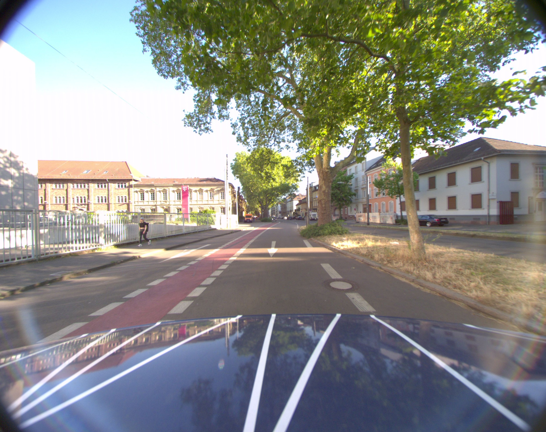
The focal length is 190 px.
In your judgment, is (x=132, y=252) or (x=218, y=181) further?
(x=218, y=181)

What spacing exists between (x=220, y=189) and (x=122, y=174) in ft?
80.1

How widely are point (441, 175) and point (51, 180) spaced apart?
79.3m

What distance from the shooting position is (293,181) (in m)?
22.6

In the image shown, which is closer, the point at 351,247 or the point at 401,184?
the point at 351,247

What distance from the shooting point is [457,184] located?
25505 millimetres

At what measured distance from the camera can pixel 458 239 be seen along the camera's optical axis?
1217 cm

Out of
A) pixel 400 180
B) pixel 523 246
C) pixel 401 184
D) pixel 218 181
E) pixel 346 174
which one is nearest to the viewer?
pixel 523 246

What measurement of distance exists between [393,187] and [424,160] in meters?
12.9

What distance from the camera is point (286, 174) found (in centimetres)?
2085

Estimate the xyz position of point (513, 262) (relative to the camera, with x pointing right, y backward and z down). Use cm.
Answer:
(814, -653, 150)

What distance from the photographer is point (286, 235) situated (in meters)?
16.2

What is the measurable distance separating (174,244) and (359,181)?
4711 cm

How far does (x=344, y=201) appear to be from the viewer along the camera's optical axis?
56.8 metres

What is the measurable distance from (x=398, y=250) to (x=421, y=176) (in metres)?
31.6

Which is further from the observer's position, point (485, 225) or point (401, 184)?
point (401, 184)

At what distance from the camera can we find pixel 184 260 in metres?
8.09

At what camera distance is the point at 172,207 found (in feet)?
160

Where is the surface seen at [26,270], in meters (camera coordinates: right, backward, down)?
(-8.43, -6.51, 1.76)

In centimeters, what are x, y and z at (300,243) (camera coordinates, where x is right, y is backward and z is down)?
(163, -1173, 153)

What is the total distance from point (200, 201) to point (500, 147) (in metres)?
53.4

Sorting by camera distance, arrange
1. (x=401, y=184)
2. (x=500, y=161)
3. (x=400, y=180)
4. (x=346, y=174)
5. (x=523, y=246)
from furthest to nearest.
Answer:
(x=346, y=174)
(x=401, y=184)
(x=400, y=180)
(x=500, y=161)
(x=523, y=246)

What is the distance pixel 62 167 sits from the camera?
4895 centimetres
